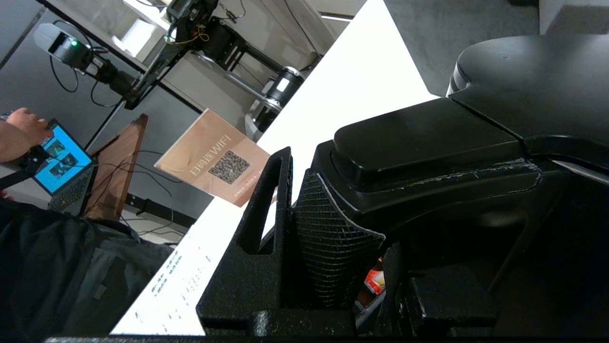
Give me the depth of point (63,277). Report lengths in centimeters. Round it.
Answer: Approx. 62 centimeters.
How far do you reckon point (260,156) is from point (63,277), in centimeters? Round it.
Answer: Approx. 51 centimeters.
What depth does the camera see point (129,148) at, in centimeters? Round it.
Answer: Approx. 108 centimeters.
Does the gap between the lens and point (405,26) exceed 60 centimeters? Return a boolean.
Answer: False
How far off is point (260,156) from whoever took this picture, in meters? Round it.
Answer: Approx. 0.45 meters.
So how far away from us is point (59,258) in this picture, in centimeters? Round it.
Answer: Approx. 63 centimeters.
